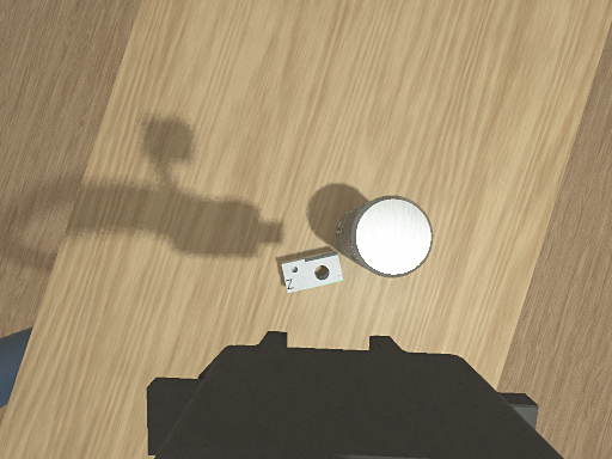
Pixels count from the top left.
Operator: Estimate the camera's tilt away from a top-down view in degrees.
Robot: 1 deg.
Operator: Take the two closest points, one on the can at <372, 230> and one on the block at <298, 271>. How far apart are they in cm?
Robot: 0.6 cm.
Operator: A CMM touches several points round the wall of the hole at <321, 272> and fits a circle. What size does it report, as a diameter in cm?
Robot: 1.8 cm.
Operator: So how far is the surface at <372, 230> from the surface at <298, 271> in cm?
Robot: 11.8 cm.
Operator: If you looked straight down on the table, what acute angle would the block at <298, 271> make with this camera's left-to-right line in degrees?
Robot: 12 deg.
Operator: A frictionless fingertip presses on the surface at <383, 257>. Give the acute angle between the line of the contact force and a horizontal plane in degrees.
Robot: 90 deg.
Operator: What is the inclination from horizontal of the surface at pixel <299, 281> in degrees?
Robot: 0 deg.
